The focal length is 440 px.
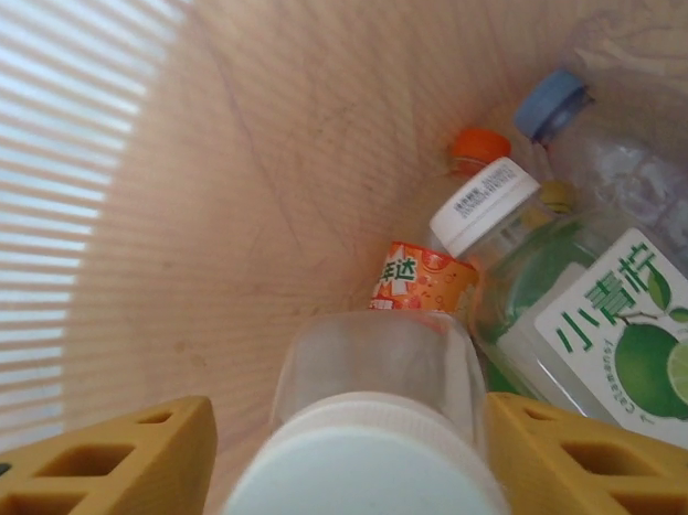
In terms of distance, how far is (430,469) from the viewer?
6.3 centimetres

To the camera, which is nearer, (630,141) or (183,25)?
(183,25)

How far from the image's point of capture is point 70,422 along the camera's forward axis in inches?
5.19

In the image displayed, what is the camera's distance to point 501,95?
0.206 meters

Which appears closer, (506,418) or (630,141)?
(506,418)

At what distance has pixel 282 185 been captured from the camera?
0.556 feet

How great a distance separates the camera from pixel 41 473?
64 millimetres

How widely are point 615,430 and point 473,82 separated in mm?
161

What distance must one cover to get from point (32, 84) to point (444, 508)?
0.118 metres

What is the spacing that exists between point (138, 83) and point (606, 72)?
16.7 centimetres

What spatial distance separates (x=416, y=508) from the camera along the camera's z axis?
6.2 centimetres

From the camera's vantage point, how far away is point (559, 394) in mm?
144

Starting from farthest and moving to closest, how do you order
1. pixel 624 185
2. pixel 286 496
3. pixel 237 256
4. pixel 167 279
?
pixel 624 185, pixel 237 256, pixel 167 279, pixel 286 496

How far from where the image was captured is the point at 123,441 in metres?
0.071

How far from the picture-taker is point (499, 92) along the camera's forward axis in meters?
0.204

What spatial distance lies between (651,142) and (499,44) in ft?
0.266

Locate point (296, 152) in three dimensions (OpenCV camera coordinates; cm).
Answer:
(-1.8, -4.0, 16.5)

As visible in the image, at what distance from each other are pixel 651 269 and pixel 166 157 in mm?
156

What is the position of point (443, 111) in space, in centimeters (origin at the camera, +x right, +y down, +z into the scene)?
(4.7, -6.9, 20.6)

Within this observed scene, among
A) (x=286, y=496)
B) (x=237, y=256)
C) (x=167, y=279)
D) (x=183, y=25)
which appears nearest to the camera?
(x=286, y=496)

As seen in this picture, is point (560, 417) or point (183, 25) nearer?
point (560, 417)

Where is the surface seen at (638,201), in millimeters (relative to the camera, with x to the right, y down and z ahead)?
(127, -24, 185)
